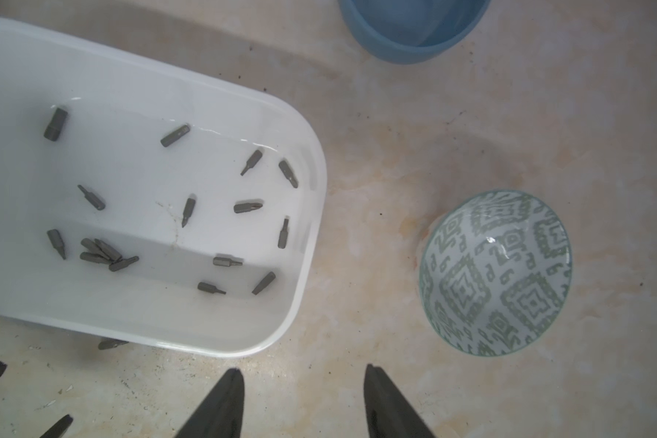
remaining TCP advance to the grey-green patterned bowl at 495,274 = 12.5 cm
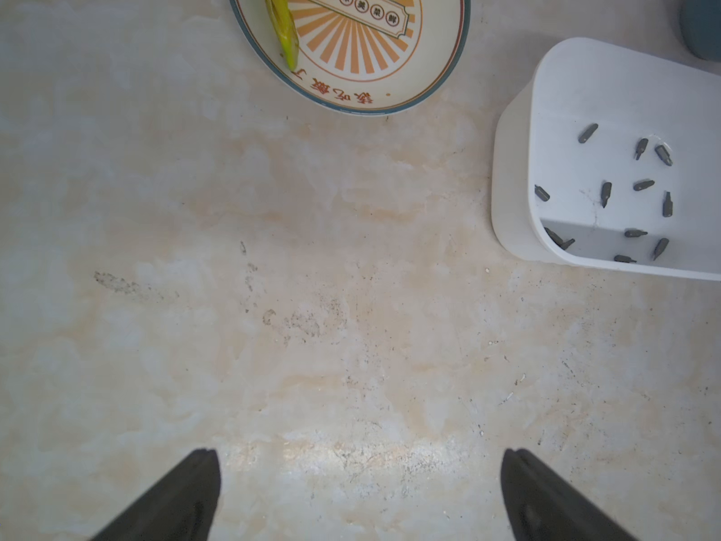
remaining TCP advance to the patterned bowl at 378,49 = 25.4 cm
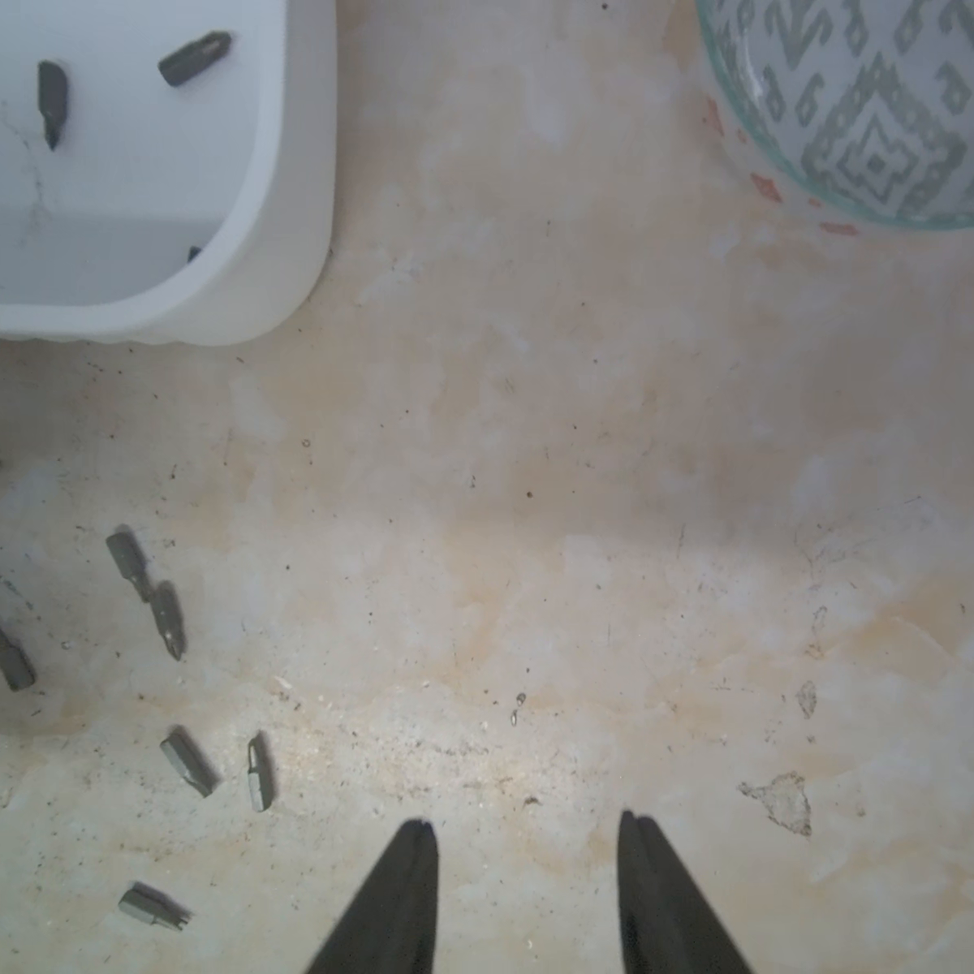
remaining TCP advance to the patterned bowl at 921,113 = 13.8 cm
